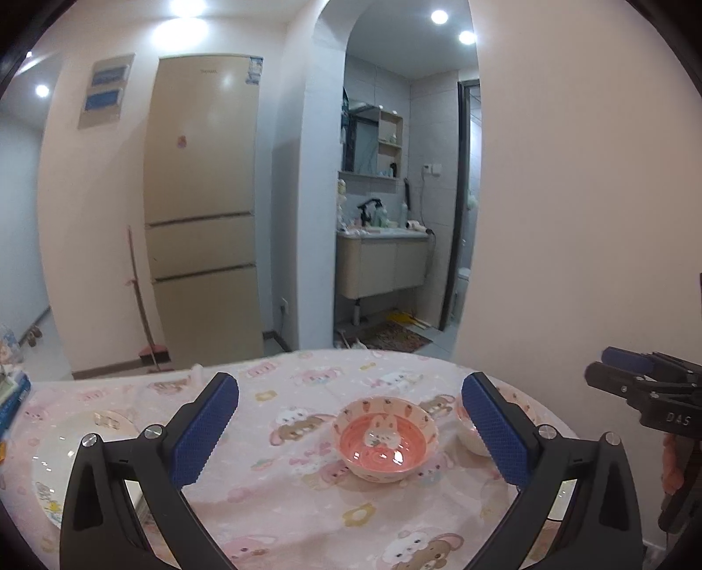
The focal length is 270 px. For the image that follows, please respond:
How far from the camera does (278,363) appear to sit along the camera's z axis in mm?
488

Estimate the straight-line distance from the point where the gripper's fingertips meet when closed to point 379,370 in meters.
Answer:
0.38

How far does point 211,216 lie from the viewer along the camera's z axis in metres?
1.04

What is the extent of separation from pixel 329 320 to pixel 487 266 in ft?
4.03

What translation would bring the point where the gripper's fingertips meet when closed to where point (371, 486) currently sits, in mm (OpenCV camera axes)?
(25, 184, 122)

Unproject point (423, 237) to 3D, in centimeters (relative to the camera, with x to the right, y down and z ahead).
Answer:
(54.7, -43.1, 194.1)

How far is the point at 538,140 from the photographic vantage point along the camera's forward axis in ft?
1.27

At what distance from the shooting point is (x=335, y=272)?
175.8cm

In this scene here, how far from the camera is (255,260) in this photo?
48.27 inches

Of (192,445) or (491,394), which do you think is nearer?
(192,445)

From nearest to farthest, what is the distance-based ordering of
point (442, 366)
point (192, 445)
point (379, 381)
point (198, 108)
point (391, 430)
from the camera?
point (192, 445), point (391, 430), point (379, 381), point (442, 366), point (198, 108)

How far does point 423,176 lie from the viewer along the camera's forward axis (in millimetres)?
2082

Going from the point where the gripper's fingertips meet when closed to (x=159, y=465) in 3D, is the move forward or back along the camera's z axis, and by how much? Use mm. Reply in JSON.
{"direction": "back", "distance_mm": 84}

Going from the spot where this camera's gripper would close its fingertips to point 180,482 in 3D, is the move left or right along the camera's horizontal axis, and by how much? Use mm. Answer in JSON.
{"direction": "left", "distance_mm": 50}

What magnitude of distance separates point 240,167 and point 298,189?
34.8 cm

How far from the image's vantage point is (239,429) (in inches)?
12.73

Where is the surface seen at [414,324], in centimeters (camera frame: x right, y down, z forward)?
(56.3, 25.9, 233.1)

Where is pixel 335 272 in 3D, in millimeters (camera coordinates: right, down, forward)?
(-99, -146, 1754)

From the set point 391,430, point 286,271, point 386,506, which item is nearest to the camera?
point 386,506

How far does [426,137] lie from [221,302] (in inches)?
79.84

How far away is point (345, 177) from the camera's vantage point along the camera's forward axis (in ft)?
6.22

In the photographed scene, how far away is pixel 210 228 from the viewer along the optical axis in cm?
105.4

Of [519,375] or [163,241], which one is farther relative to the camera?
[163,241]

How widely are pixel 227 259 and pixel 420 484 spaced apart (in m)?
1.17

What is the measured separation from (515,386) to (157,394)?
75.3 centimetres

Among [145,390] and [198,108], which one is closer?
[145,390]

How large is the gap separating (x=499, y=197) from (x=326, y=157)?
1.08 m
